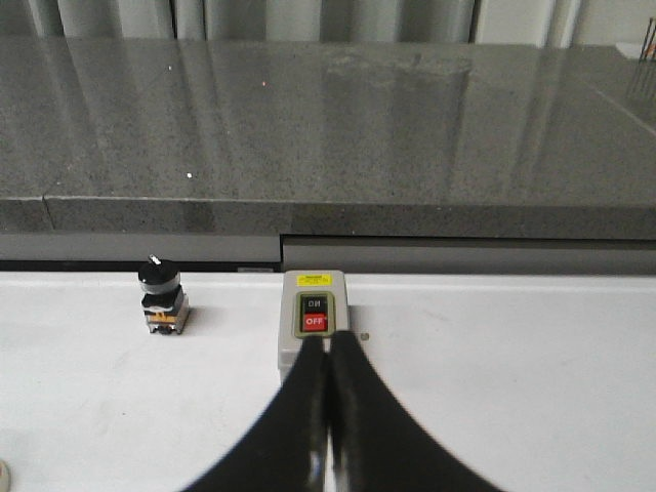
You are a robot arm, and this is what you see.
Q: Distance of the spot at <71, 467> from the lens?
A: About 36.5 cm.
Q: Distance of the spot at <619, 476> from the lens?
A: About 36.7 cm.
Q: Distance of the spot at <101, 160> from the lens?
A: About 55.0 cm.
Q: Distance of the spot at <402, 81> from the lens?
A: About 80.5 cm.
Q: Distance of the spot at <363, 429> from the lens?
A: About 7.5 cm.
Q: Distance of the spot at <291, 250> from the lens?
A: About 53.9 cm.
